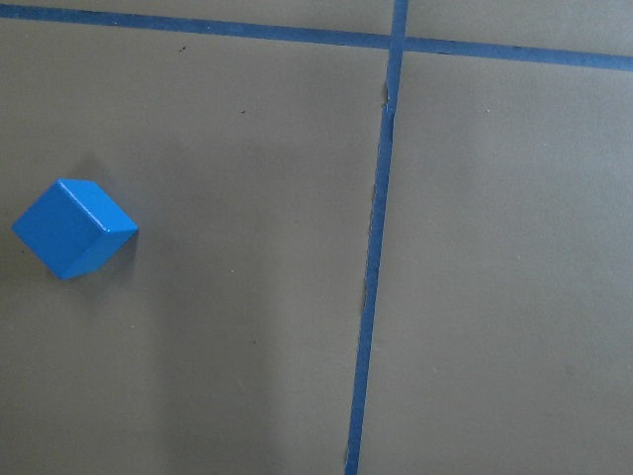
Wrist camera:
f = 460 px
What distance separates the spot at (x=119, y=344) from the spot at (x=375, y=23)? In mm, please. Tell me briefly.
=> About 315 mm, straight-line.
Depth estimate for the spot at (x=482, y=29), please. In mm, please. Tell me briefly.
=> Roughly 335 mm from the viewpoint.
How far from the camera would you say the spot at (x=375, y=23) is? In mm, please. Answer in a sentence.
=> That's 338 mm.
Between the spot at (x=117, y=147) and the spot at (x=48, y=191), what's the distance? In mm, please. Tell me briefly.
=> approx 65 mm
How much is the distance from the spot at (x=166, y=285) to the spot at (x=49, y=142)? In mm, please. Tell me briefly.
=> Roughly 141 mm.
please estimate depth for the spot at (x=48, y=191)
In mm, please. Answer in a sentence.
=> Its depth is about 305 mm.
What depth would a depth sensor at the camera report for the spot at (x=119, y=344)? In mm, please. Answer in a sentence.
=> The spot at (x=119, y=344) sits about 361 mm away.
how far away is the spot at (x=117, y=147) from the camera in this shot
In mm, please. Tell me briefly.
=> About 350 mm from the camera.
